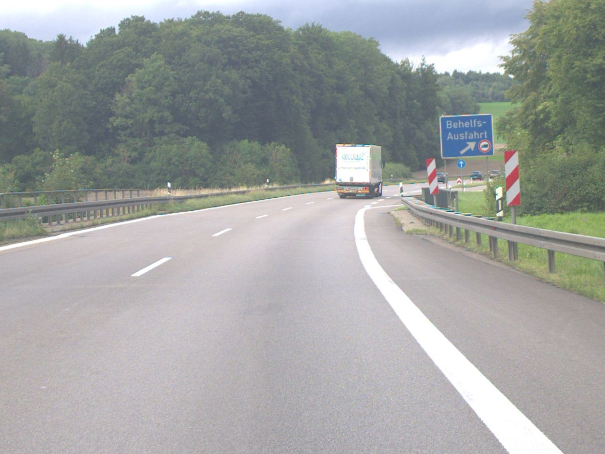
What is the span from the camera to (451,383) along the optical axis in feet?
40.0

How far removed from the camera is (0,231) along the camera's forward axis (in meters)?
34.9

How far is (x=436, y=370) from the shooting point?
13041 mm

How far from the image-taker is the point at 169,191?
7280 cm

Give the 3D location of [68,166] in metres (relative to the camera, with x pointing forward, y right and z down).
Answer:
(67.92, -9.93, -2.57)

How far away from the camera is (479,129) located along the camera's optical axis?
76.0 meters

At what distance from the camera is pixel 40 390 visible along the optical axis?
11.3m

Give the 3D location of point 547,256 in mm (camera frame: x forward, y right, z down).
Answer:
(30291, 4610, 552)

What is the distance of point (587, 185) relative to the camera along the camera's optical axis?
48.2 m

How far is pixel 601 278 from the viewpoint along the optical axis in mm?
23090

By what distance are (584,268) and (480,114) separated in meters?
49.9

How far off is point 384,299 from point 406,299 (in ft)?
0.93

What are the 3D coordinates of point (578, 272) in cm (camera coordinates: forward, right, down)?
(2515, 431, 71)

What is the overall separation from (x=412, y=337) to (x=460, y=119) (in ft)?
200

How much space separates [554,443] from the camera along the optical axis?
372 inches
